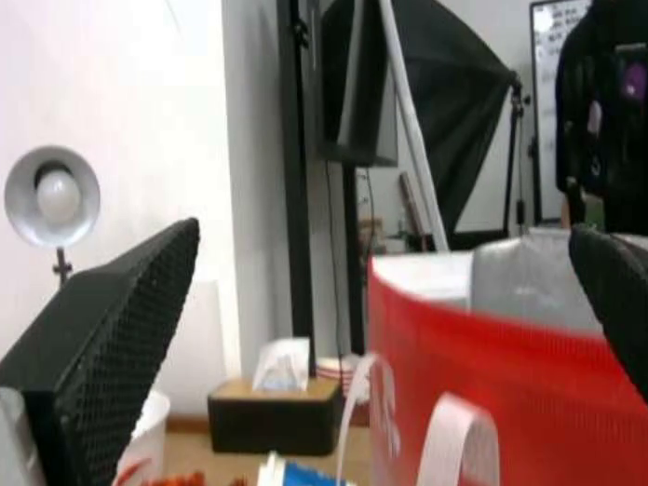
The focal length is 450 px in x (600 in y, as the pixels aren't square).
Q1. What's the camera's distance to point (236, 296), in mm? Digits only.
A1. 911

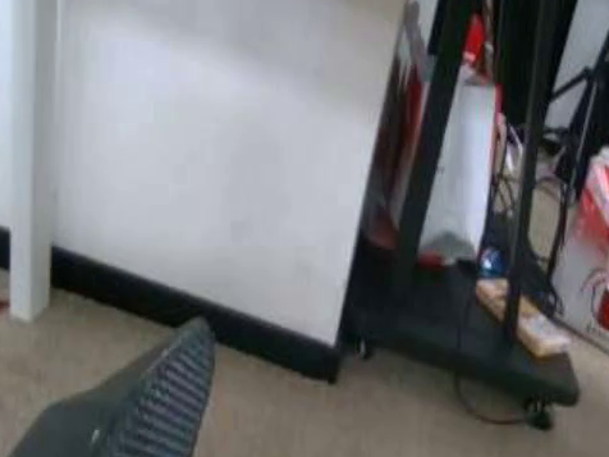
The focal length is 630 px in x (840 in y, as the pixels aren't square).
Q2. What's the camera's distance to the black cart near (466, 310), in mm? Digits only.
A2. 1114

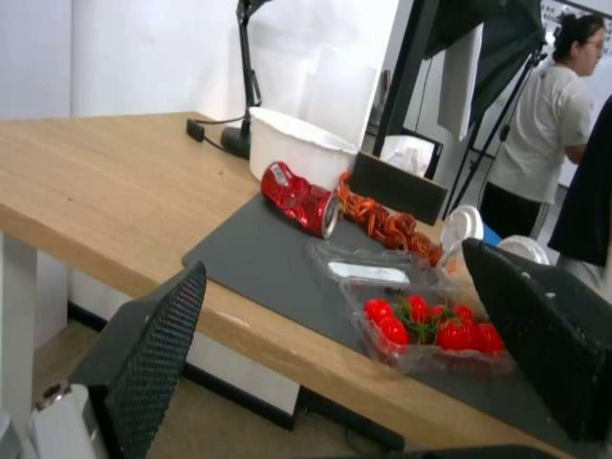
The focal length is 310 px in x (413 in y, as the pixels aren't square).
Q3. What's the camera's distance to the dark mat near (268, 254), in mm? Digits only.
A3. 371

